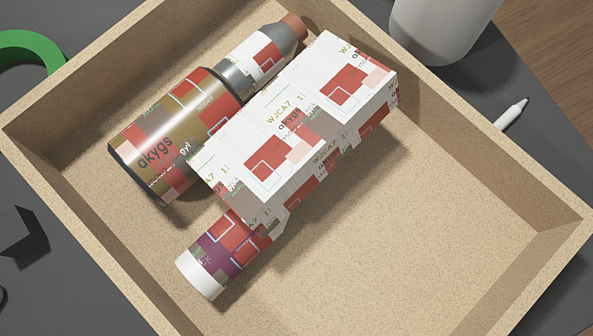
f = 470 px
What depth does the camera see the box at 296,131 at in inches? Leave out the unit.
14.5

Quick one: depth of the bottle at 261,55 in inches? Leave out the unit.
17.2

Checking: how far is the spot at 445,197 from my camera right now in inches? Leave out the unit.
17.5

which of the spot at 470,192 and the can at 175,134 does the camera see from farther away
spot at 470,192

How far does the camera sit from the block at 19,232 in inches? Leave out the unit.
16.0

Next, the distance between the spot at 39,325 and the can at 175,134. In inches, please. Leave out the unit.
8.3

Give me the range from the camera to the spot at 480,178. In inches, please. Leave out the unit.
17.6

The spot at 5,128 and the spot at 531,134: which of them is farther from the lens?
spot at 531,134

